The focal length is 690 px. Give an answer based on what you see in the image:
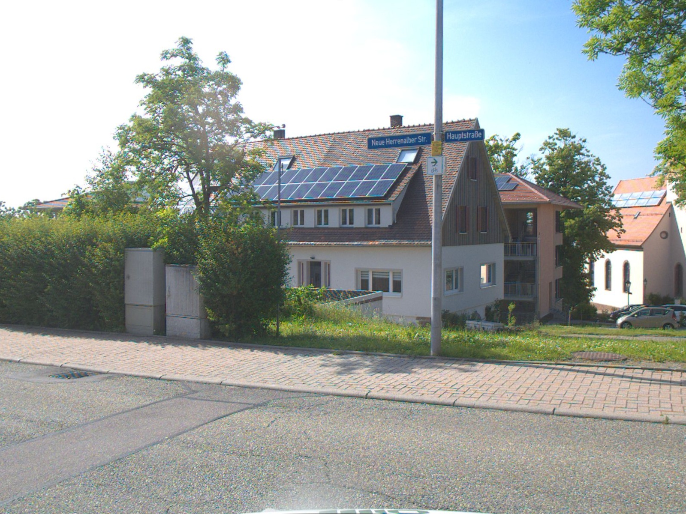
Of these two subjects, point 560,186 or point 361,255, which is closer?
point 361,255

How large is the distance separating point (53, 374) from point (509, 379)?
20.0 feet

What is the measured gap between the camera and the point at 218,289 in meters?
11.6

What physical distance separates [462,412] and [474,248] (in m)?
32.5

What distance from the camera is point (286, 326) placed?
1430 cm

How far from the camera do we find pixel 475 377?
8.11 meters

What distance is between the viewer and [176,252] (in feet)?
40.1

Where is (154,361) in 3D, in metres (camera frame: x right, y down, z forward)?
(-2.70, 1.42, 9.89)

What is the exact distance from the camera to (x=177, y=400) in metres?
7.47

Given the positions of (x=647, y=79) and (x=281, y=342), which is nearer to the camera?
(x=281, y=342)

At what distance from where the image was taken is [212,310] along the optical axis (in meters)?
11.4

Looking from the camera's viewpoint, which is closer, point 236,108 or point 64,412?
point 64,412

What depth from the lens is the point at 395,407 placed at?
7.05 m

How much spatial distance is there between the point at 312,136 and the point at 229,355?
34707mm

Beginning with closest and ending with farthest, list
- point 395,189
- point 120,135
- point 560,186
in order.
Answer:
point 120,135 → point 395,189 → point 560,186

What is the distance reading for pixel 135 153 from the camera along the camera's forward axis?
13.7 metres

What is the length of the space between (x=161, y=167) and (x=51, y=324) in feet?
12.5

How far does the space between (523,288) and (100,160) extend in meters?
41.9

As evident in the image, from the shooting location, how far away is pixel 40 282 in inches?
544

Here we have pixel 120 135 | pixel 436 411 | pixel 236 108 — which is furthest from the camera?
pixel 120 135

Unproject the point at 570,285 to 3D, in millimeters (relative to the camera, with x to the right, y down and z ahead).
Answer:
(25795, 3086, 78952)

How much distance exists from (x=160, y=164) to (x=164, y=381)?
6036 mm

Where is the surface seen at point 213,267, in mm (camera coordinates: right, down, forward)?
(-2169, 174, 11542)
